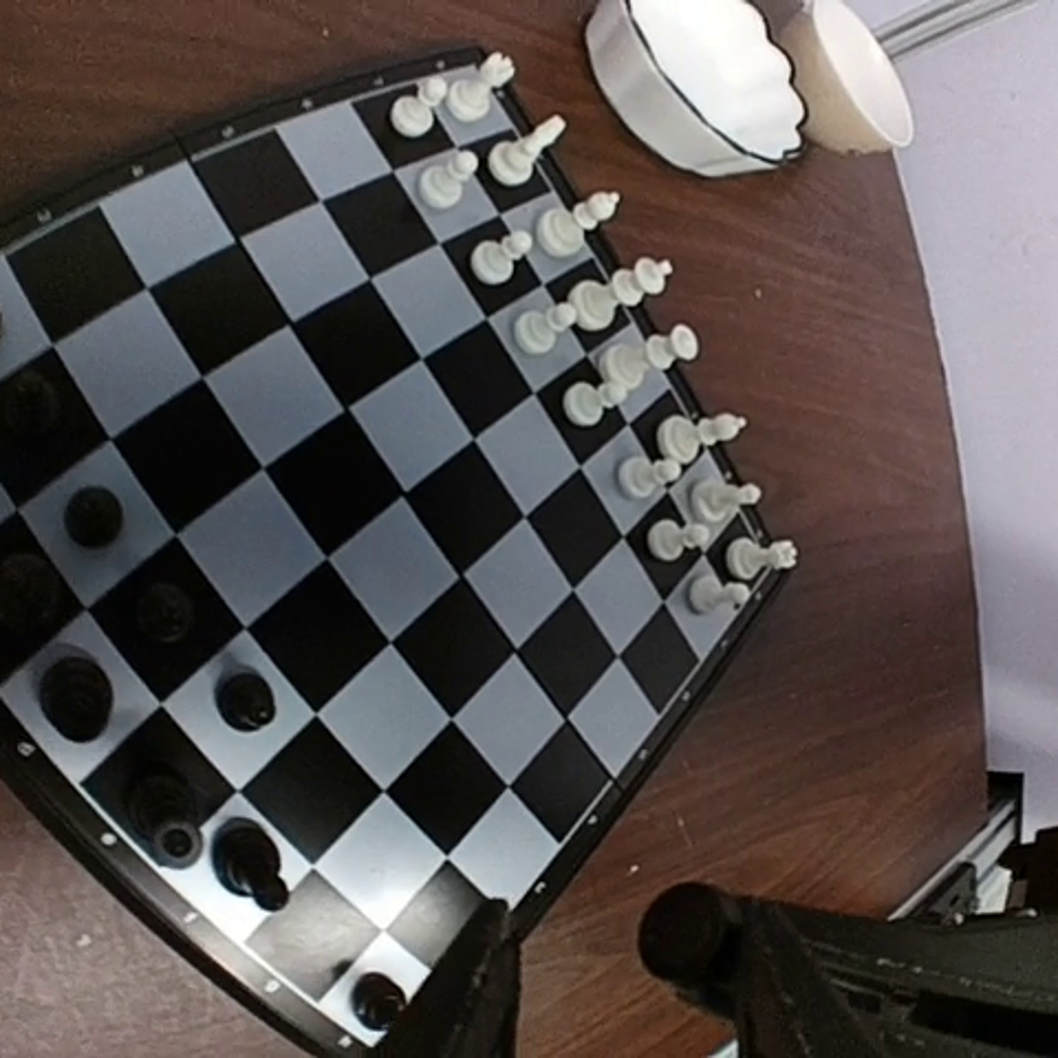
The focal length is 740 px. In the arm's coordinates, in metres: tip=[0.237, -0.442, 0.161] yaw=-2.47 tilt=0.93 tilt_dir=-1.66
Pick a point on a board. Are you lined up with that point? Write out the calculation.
Board: at (272, 347)
Spot straight below the gripper: (312, 801)
Offset right in the image ≈ -0.025 m
Offset up in the image ≈ 0.129 m
Image right, in the arm's axes = (cos(yaw), sin(yaw)) = (cos(-2.47), sin(-2.47)) = (-0.783, -0.622)
Image up, in the arm's axes = (-sin(yaw), cos(yaw)) = (0.622, -0.783)
Move = offset right × image right + offset up × image up = -0.025 × (-0.783, -0.622) + 0.129 × (0.622, -0.783) = (0.100, -0.085) m
Target = tip + move = (0.237, -0.442) + (0.100, -0.085) = (0.337, -0.527) m
Length of the move = √(0.100² + (-0.085)²) = 0.131 m
Lined up (within 0.02 m)? 0.131 ≥ 0.02, so no
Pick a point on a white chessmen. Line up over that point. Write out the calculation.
White chessmen: at (472, 93)
Spot straight below the gripper: (312, 801)
Offset right in the image ≈ 0.022 m
Offset up in the image ≈ 0.245 m
Image right, in the arm's axes = (cos(yaw), sin(yaw)) = (cos(-2.47), sin(-2.47)) = (-0.783, -0.622)
Image up, in the arm's axes = (-sin(yaw), cos(yaw)) = (0.622, -0.783)
Move = offset right × image right + offset up × image up = 0.022 × (-0.783, -0.622) + 0.245 × (0.622, -0.783) = (0.135, -0.206) m
Target = tip + move = (0.237, -0.442) + (0.135, -0.206) = (0.372, -0.648) m
Length of the move = √(0.135² + (-0.206)²) = 0.246 m
Lined up before moving (within 0.02 m)? 0.246 ≥ 0.02, so no
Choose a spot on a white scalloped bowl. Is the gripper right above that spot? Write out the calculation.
White scalloped bowl: at (721, 93)
Spot straight below the gripper: (312, 801)
Offset right in the image ≈ 0.186 m
Offset up in the image ≈ 0.369 m
Image right, in the arm's axes = (cos(yaw), sin(yaw)) = (cos(-2.47), sin(-2.47)) = (-0.783, -0.622)
Image up, in the arm's axes = (-sin(yaw), cos(yaw)) = (0.622, -0.783)
Move = offset right × image right + offset up × image up = 0.186 × (-0.783, -0.622) + 0.369 × (0.622, -0.783) = (0.084, -0.405) m
Target = tip + move = (0.237, -0.442) + (0.084, -0.405) = (0.321, -0.847) m
Length of the move = √(0.084² + (-0.405)²) = 0.414 m
Lined up (within 0.02 m)? 0.414 ≥ 0.02, so no
